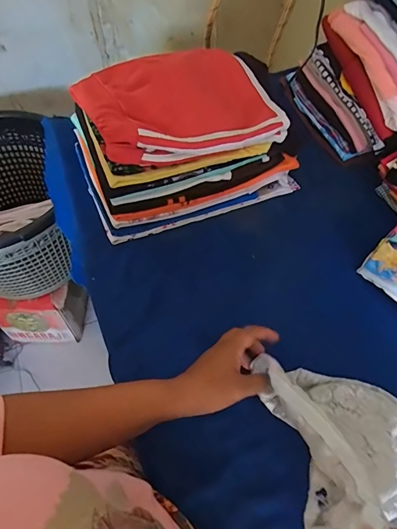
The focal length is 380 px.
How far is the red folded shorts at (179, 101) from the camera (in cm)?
56.1
